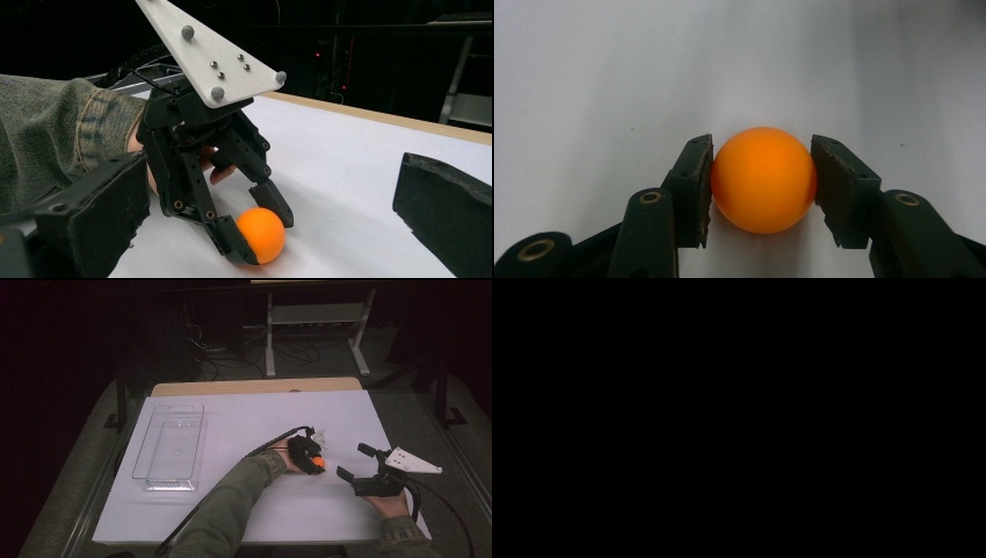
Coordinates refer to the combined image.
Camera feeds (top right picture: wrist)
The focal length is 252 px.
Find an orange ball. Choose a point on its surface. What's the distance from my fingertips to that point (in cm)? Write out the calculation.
Where the fingertips would meet: at (762, 153), depth ~ 11.2 cm
Orange ball: at (762, 178), depth ~ 6.9 cm
Ahead = object depth - fingertip depth = 6.9 - 11.2 = -4.3 cm
Right of the fingertips ~ -0.4 cm
Down from the fingertips ~ 0.5 cm
Total distance = sqrt(ahead**2 + right**2 + down**2) = sqrt((-4.3)**2 + (-0.4)**2 + 0.5**2) = 4.3 cm
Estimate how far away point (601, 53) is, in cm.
14.7
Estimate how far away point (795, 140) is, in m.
0.082
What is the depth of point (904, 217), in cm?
5.6
